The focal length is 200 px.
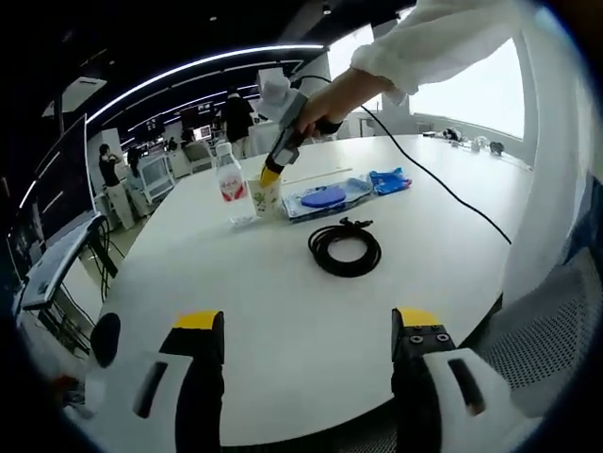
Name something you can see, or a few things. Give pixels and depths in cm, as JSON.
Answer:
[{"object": "white bench", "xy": [283, 311], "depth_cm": 22.4}]

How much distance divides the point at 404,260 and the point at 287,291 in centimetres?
17.4

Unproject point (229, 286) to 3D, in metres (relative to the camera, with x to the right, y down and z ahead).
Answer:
(-0.115, 0.091, 0.267)

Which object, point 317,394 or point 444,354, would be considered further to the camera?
point 317,394

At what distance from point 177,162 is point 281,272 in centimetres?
551.2

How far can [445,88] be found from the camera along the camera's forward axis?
1.625 metres

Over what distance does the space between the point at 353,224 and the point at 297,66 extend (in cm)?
651.5

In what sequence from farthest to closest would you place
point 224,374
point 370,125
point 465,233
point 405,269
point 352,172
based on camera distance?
1. point 370,125
2. point 352,172
3. point 465,233
4. point 405,269
5. point 224,374

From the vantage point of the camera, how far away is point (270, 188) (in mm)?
377

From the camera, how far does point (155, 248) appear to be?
0.380 m

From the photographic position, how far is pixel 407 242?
301 mm

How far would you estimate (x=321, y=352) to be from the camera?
0.570 ft

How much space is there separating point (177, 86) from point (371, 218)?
6007 millimetres

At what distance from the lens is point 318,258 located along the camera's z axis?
28.8cm

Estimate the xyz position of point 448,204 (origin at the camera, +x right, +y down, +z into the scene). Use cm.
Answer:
(33.6, -4.8, 38.4)

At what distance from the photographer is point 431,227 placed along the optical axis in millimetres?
322

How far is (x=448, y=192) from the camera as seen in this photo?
0.436 metres
